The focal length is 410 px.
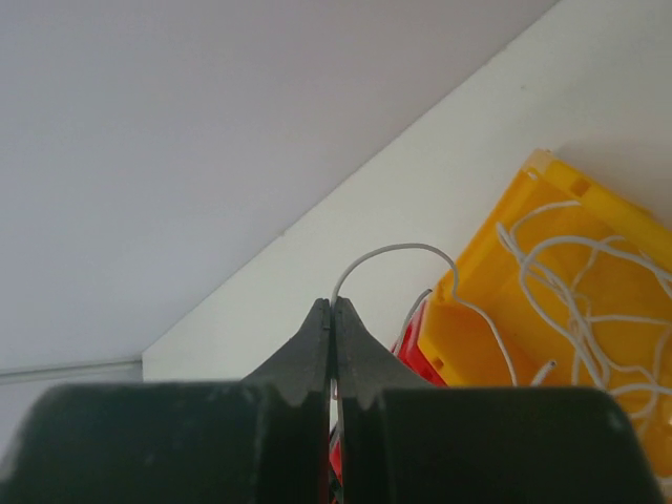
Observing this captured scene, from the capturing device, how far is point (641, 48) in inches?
8.84

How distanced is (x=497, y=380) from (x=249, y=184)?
0.271m

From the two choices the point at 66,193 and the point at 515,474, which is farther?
the point at 66,193

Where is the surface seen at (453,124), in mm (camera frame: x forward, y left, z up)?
(318, -90, 104)

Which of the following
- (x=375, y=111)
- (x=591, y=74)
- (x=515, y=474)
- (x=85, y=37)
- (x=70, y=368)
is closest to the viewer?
(x=515, y=474)

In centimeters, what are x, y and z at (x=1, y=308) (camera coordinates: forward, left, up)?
(56.2, 46.5, -7.0)

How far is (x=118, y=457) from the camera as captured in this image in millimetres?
30

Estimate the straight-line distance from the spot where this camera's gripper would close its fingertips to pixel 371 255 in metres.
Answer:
0.234

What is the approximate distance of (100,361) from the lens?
0.976m

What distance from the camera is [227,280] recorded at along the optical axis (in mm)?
629

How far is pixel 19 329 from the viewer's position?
2.156 feet

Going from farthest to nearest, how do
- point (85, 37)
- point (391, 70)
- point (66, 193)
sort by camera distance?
1. point (66, 193)
2. point (391, 70)
3. point (85, 37)

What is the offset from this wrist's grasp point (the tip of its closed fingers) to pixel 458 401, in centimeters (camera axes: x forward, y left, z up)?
(-11.7, -1.1, 0.6)

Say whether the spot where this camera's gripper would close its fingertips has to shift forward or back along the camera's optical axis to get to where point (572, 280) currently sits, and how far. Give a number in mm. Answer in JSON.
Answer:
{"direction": "forward", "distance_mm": 87}

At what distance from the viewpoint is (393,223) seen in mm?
363

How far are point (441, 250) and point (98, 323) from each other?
64.8 centimetres

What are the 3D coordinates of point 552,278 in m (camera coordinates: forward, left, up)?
(0.237, -0.125, -0.012)

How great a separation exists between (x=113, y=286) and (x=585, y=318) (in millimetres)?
557

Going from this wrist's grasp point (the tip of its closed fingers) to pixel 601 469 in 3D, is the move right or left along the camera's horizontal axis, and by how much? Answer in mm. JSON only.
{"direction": "right", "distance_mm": 20}

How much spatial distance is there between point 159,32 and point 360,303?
0.265m

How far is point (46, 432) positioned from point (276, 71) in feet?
0.894

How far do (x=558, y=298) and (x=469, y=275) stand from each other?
5.2cm

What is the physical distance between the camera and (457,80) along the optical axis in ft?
0.999

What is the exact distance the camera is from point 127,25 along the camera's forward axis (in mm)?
219

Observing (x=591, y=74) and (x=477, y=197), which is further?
(x=477, y=197)

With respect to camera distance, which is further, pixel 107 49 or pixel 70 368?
pixel 70 368

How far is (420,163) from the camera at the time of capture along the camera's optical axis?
0.341 m
